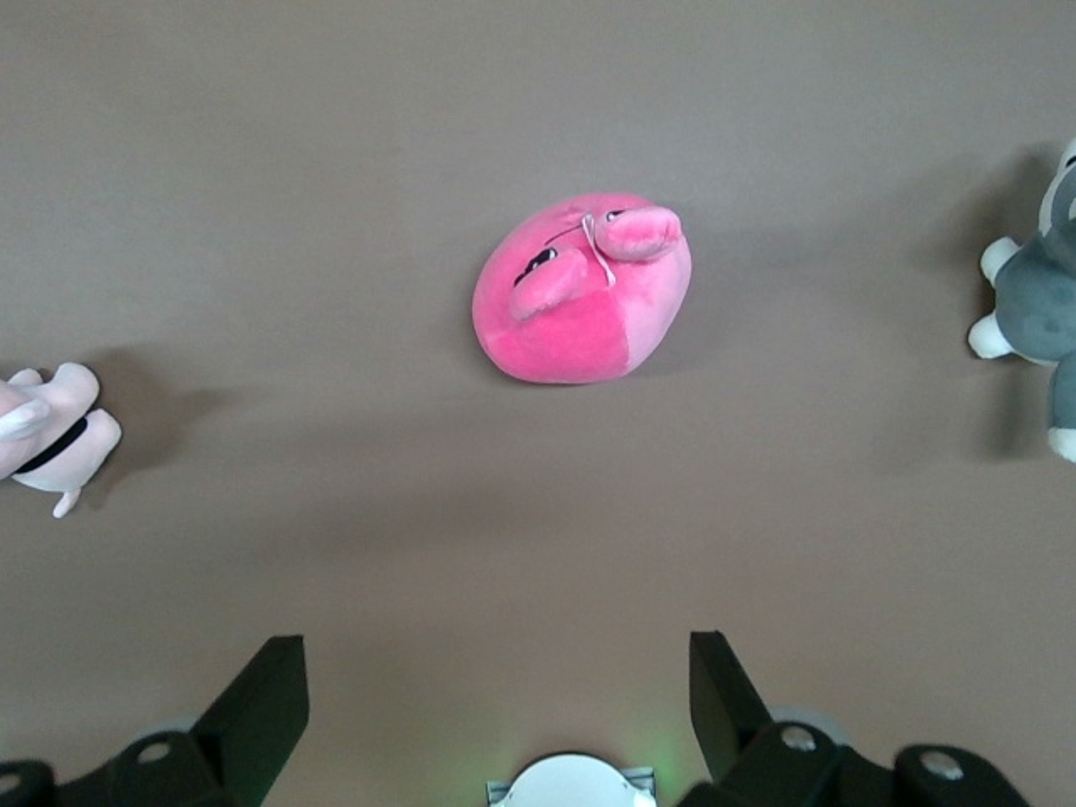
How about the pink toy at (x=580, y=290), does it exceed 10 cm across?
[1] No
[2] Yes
2
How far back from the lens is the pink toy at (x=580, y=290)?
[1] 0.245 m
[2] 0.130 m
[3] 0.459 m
3
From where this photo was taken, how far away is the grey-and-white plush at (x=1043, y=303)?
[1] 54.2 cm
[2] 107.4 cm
1
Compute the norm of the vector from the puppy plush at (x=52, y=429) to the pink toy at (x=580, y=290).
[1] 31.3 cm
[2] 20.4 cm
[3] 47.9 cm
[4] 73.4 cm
3
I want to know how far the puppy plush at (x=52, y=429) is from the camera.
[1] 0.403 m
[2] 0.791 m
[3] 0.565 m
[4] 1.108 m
3
